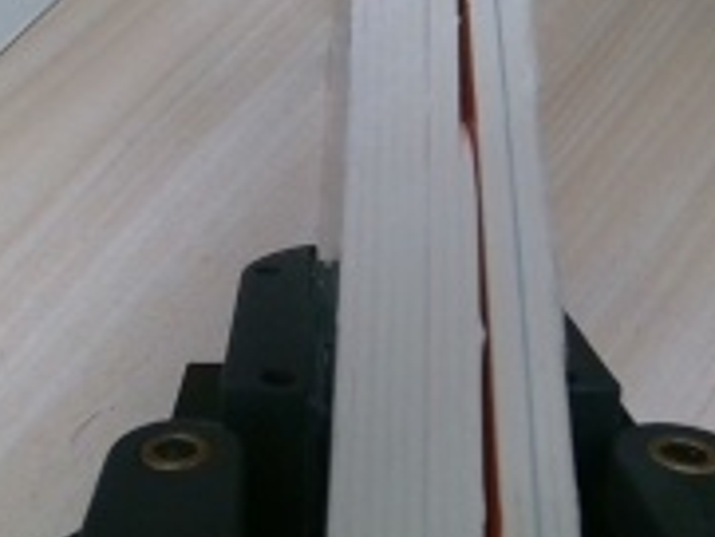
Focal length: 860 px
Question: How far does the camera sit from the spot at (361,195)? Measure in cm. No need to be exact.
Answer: approximately 8 centimeters

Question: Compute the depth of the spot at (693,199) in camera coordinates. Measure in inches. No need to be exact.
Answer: approximately 8 inches

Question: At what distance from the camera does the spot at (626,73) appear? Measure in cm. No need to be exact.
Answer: approximately 23 centimeters

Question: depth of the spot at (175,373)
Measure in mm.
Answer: approximately 188 millimeters

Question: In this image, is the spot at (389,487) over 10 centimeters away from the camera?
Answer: no

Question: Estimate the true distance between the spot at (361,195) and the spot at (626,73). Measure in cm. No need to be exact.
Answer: approximately 17 centimeters

